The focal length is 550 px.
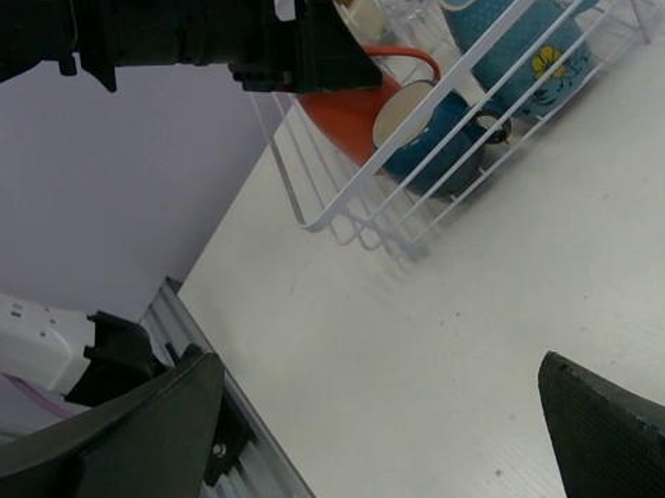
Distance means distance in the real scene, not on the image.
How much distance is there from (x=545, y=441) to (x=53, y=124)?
2.222ft

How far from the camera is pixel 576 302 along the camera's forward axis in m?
0.337

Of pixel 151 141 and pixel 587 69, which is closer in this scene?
pixel 587 69

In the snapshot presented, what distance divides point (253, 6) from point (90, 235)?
1.612 feet

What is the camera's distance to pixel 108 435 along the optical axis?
0.089 m

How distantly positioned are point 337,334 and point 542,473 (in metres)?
0.238

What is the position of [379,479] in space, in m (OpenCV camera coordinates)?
(0.034, 0.169, 0.392)

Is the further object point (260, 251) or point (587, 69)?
point (260, 251)

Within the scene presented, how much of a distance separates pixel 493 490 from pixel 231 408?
0.310 metres

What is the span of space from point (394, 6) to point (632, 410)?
2.255 feet

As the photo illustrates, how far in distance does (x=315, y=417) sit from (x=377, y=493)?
104mm

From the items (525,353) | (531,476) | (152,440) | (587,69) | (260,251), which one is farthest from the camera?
(260,251)

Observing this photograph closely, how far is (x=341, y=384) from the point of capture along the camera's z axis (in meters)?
0.467

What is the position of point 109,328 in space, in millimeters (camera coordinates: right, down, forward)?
(-210, 76, 535)

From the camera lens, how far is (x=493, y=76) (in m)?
0.393

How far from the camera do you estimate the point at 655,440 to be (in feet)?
0.256

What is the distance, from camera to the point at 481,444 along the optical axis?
0.342 m

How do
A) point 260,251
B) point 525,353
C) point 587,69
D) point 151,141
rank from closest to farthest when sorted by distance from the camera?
1. point 525,353
2. point 587,69
3. point 260,251
4. point 151,141

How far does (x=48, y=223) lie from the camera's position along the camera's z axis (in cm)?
75.1

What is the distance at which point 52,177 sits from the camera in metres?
0.736

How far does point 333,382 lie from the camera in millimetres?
476

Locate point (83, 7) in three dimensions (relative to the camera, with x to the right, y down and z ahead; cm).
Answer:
(-14.6, -14.2, 34.5)

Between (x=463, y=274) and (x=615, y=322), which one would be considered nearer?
(x=615, y=322)
